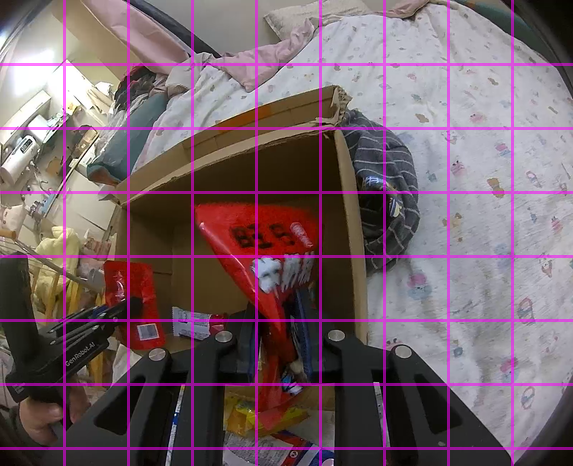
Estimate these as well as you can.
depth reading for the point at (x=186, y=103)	50.5 centimetres
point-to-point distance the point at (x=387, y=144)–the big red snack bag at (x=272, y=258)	20.9 centimetres
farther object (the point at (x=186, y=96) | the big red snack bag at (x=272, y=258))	the point at (x=186, y=96)
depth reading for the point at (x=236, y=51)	98.3 centimetres
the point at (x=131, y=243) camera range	25.4 centimetres
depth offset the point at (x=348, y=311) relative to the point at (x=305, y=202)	-5.1 centimetres
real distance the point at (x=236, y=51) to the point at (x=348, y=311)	149.5 centimetres
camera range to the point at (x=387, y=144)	21.2 centimetres
